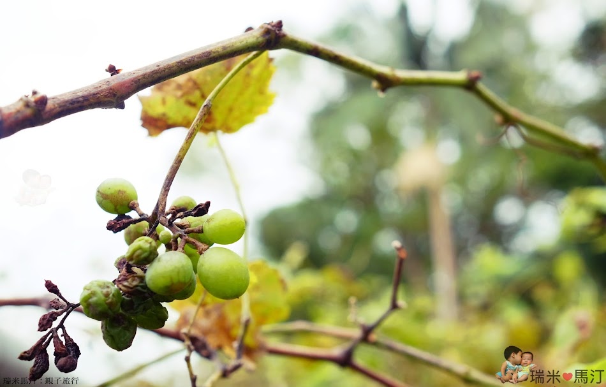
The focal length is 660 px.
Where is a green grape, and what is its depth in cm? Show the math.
Position in the image: (223, 273)
Endpoints: (203, 254), (243, 293)
Apparent size = √((243 − 203)² + (293 − 254)²) = 56 px
Actual size ≈ 1.8 cm
Depth = focal length × actual size ÷ apparent size = 660 × 1.8 ÷ 56 = 21.2 cm
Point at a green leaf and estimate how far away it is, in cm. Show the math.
Position in the image: (196, 90)
Endpoints: (141, 113), (269, 81)
Apparent size = √((269 − 141)² + (113 − 81)²) = 132 px
Actual size ≈ 5.9 cm
Depth = focal length × actual size ÷ apparent size = 660 × 5.9 ÷ 132 = 29.5 cm
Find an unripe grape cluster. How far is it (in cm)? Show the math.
Position in the image: (164, 264)
Endpoints: (85, 313), (236, 213)
Apparent size = √((236 − 85)² + (313 − 213)²) = 181 px
Actual size ≈ 5.7 cm
Depth = focal length × actual size ÷ apparent size = 660 × 5.7 ÷ 181 = 20.8 cm
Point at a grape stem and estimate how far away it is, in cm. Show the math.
Position in the image: (190, 139)
Endpoints: (149, 231), (258, 51)
Apparent size = √((258 − 149)² + (231 − 51)²) = 210 px
Actual size ≈ 6.6 cm
Depth = focal length × actual size ÷ apparent size = 660 × 6.6 ÷ 210 = 20.7 cm
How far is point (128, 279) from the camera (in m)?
0.20
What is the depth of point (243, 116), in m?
0.31
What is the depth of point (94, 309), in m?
0.20
